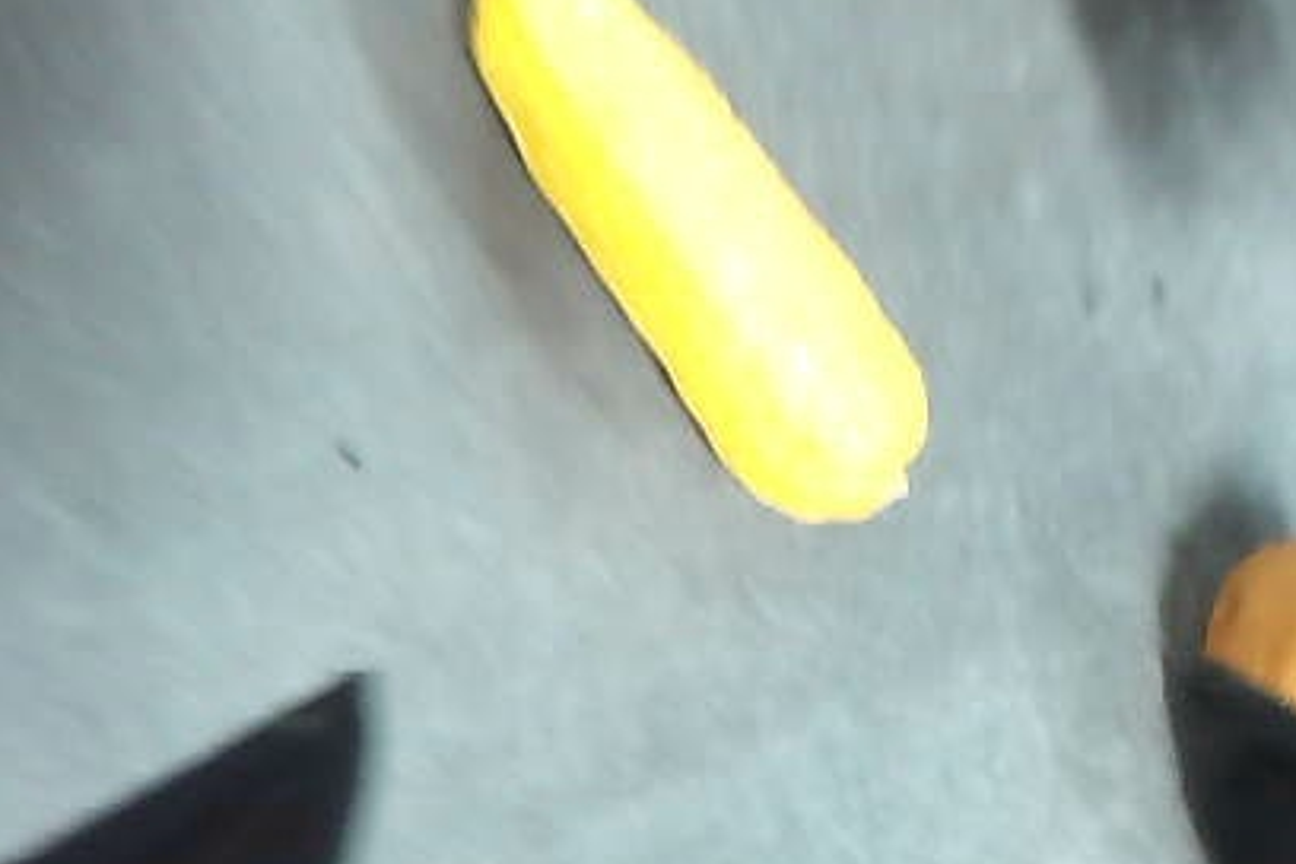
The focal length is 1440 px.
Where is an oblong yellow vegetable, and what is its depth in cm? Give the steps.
Position in the image: (779, 351)
Endpoints: (600, 278), (774, 162)
Apparent size = √((774 - 600)² + (278 - 162)²) = 209 px
Actual size ≈ 4.3 cm
Depth = focal length · actual size / apparent size = 1440 · 4.3 / 209 = 29.6 cm
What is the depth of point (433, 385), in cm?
28.5
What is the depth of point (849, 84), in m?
0.35
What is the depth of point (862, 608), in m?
0.33
